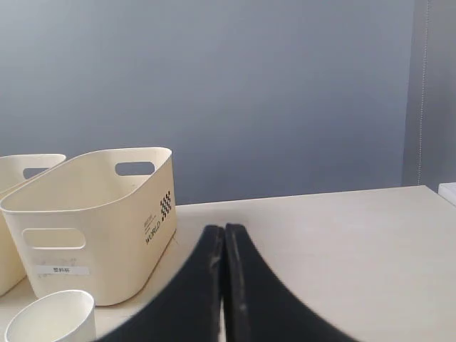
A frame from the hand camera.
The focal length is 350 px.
Robot self-check: advance 40 cm in gripper direction; still short of the paper cup? Yes or no?
no
To get my fingers lined up with the paper cup, which way and how far do I move sideways? (Unit: cm)
16.1 cm left
